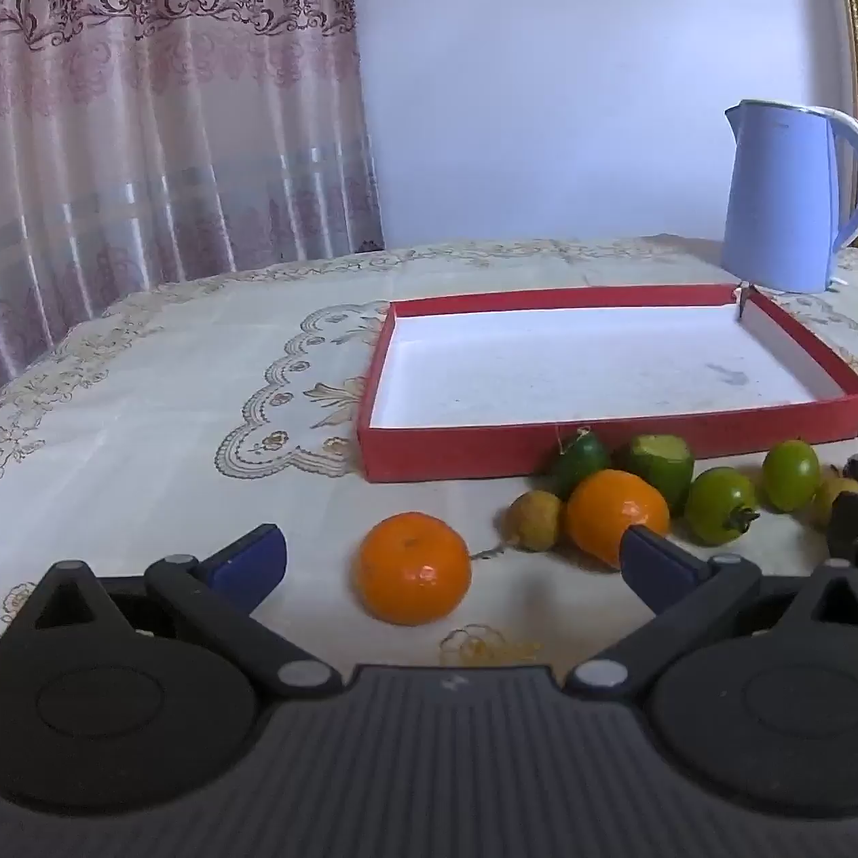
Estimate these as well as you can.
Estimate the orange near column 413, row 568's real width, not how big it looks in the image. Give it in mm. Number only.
44

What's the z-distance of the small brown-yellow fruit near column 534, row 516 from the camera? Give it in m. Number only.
0.209

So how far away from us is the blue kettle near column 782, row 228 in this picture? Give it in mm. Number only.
476

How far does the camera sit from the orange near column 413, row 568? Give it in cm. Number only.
17.5

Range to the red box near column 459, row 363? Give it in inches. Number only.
14.6

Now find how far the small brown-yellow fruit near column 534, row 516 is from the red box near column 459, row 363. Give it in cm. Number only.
18.3

